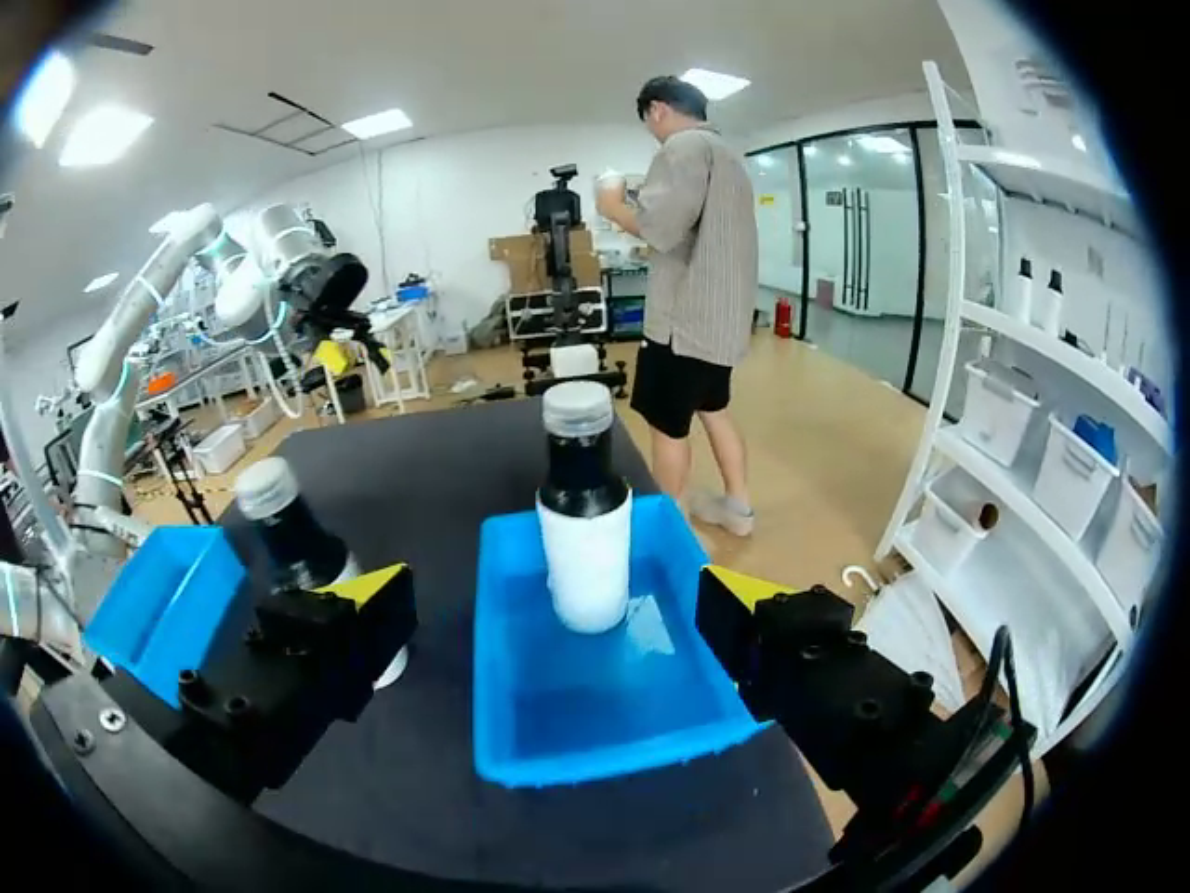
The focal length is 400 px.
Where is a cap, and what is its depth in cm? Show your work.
Location: (577, 408)
Endpoints: (543, 409), (612, 409)
Size in pixels = 612 − 543 = 69 px
Physical size ≈ 3.9 cm
Depth = focal length × physical size / size in pixels = 400 × 3.9 / 69 = 22.6 cm
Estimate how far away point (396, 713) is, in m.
0.23
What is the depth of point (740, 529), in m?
1.36
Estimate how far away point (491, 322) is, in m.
4.06
